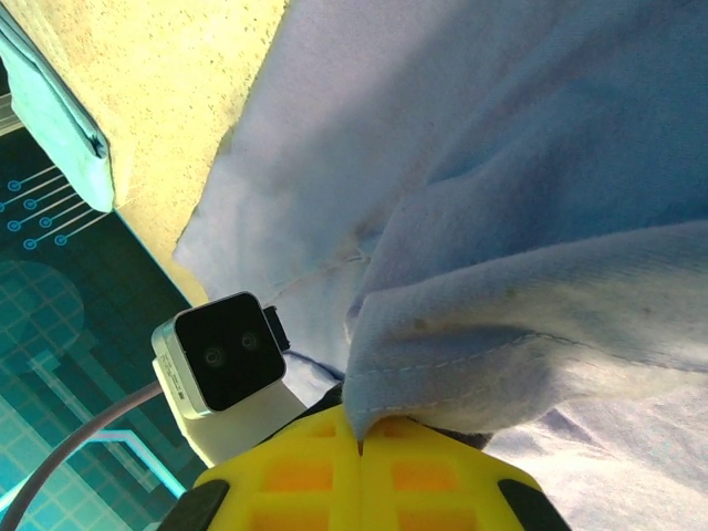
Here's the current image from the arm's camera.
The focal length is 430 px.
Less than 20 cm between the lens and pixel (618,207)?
Yes.
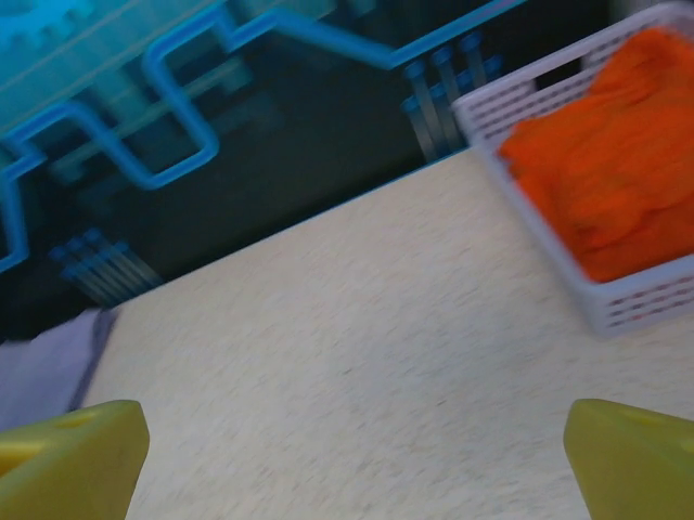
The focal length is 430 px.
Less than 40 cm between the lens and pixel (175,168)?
No.
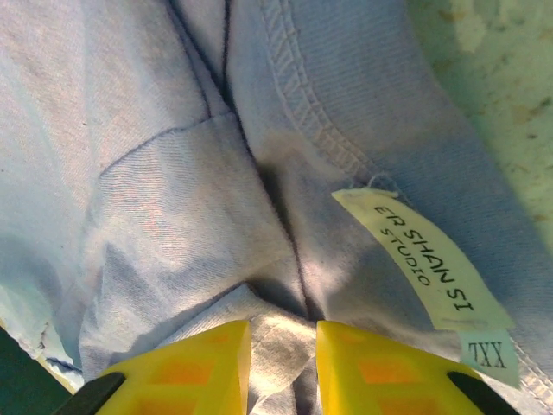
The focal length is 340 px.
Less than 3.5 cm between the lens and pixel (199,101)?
No.
